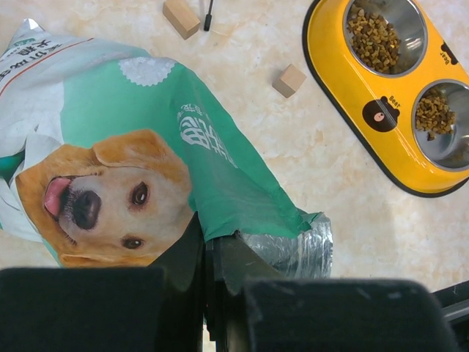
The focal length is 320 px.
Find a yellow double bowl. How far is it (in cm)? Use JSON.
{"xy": [429, 166], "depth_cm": 45.8}
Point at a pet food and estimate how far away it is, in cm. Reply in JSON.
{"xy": [375, 42], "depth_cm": 48.7}
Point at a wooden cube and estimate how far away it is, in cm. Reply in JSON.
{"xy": [289, 82], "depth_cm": 44.2}
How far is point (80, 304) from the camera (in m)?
0.032
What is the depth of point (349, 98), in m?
0.470
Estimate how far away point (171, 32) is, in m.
0.446
